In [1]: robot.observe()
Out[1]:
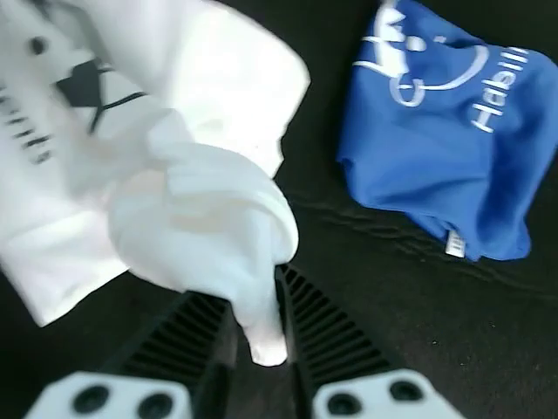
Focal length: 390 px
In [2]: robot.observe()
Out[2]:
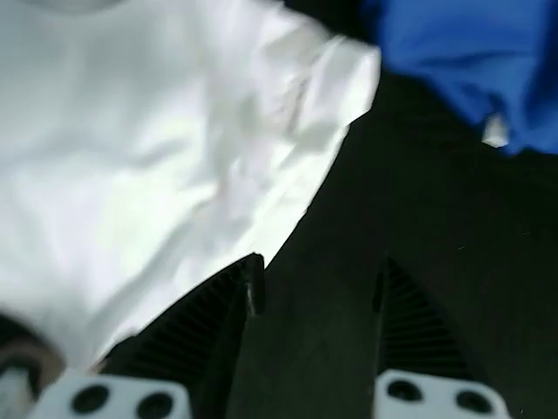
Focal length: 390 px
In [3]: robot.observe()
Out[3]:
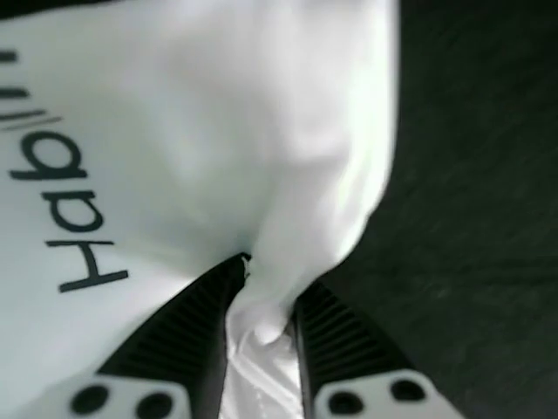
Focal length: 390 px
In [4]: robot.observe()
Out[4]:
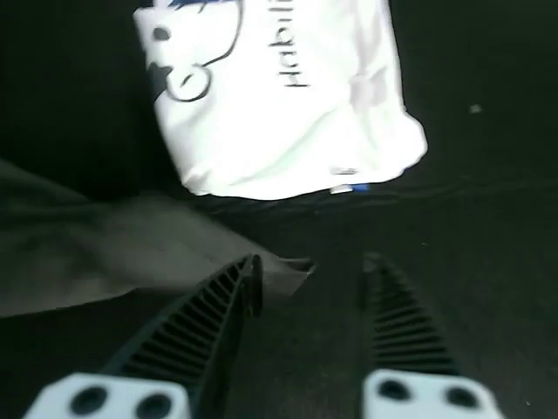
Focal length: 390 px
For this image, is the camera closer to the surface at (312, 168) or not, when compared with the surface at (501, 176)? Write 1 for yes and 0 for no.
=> 1
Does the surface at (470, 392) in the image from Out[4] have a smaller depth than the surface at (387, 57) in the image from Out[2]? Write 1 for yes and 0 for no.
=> 1
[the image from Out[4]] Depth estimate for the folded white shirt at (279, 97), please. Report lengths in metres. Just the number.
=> 0.248
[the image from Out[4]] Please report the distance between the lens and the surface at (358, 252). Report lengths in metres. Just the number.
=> 0.289
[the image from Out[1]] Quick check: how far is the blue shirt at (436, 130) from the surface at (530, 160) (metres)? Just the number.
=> 0.077
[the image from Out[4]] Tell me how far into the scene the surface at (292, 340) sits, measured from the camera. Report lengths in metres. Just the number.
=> 0.264
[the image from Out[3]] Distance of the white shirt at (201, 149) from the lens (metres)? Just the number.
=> 0.117
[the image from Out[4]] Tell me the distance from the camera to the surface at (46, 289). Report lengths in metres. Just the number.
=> 0.235
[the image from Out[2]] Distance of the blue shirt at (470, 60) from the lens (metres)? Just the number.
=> 0.243
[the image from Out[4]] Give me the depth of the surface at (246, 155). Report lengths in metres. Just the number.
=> 0.234
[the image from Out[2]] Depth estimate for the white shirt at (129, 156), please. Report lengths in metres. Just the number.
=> 0.217
